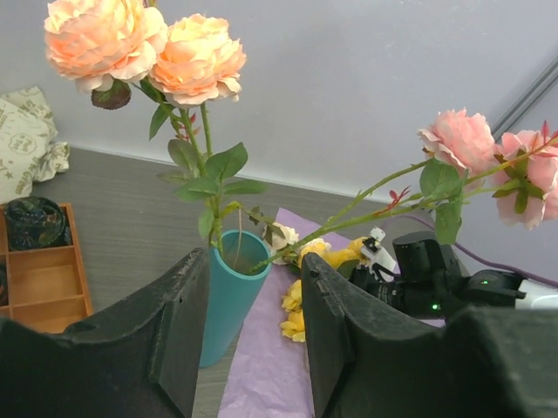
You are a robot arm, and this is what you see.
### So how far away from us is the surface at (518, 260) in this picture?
About 91.8 cm

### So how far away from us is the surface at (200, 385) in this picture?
About 51.4 cm

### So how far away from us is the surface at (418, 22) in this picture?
About 75.4 cm

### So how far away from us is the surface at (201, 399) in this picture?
About 50.2 cm

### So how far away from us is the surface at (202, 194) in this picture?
About 33.5 cm

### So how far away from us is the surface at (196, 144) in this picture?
About 31.8 cm

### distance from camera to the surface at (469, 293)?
About 47.2 cm

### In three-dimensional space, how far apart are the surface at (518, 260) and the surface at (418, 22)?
About 59.6 cm

